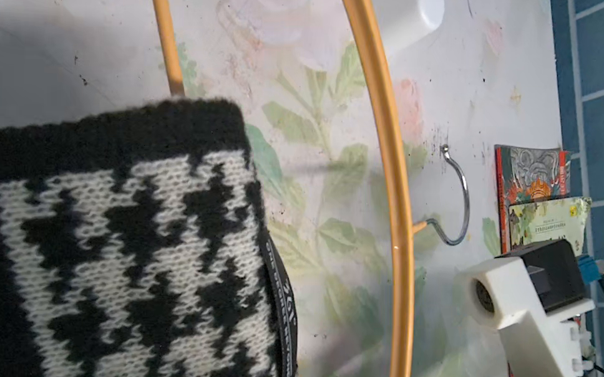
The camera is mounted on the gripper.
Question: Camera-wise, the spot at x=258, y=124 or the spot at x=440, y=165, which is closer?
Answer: The spot at x=258, y=124

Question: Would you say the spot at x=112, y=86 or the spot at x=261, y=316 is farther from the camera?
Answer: The spot at x=112, y=86

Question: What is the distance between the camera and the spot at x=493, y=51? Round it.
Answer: ~19 inches

